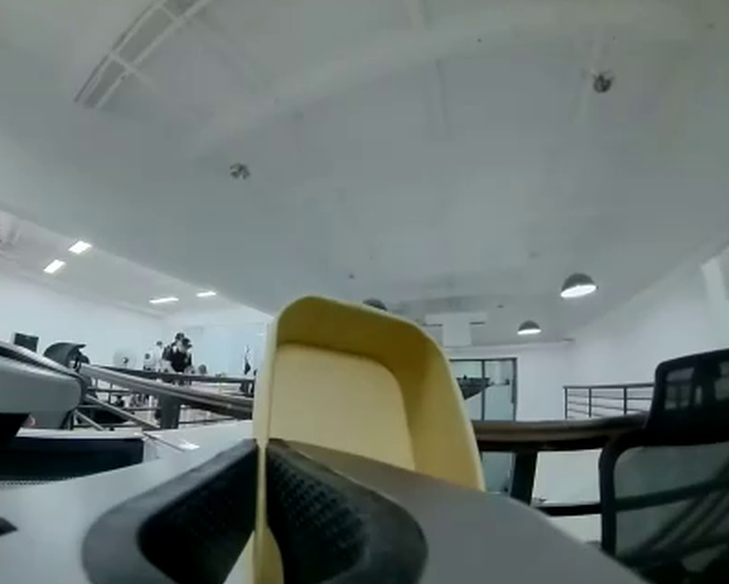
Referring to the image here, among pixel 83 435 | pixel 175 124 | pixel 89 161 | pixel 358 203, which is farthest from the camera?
pixel 358 203

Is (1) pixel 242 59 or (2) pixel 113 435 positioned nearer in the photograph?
(2) pixel 113 435

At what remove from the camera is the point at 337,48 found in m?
1.882

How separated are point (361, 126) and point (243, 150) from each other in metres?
1.261

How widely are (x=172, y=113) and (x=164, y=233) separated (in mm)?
1227

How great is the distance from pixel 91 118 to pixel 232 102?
1.356 metres

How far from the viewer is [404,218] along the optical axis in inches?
158.07

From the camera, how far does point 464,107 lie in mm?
2582

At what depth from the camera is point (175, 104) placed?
1888mm

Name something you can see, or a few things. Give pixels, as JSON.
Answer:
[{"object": "yellow container", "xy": [358, 380]}]

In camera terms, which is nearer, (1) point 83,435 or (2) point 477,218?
(1) point 83,435

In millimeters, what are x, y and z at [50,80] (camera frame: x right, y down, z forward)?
(-2416, -1935, 1016)

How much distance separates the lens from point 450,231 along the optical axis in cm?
429.0

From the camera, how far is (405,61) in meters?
2.060

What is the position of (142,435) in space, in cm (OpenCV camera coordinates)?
(-30.2, 21.3, 28.2)

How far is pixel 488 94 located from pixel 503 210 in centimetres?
177.1

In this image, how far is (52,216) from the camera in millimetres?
1244

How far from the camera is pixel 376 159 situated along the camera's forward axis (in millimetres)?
3094
